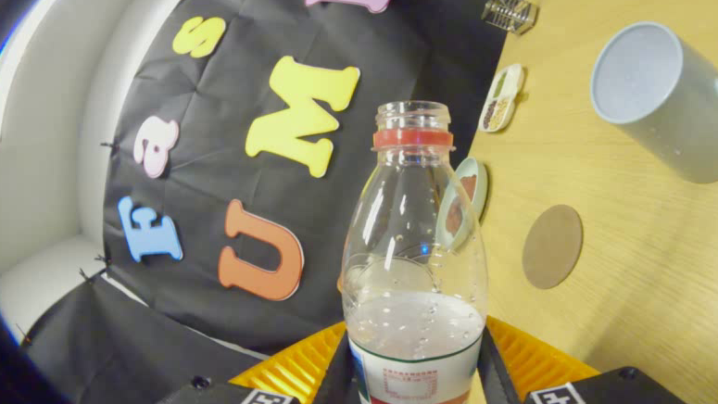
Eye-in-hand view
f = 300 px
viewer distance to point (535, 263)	31.4 centimeters
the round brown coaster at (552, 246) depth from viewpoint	29.3 centimeters
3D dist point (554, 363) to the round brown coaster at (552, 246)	26.5 centimeters
